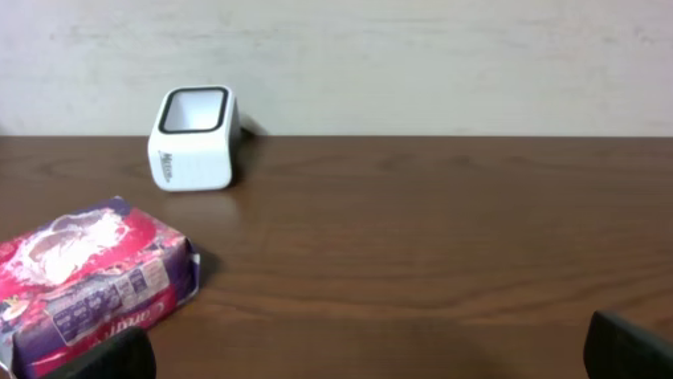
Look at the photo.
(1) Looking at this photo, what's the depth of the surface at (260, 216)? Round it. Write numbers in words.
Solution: Forty-four centimetres.
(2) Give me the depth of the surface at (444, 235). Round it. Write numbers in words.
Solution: Forty centimetres.
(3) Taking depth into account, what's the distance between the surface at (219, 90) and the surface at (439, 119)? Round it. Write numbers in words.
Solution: Twenty-nine centimetres.
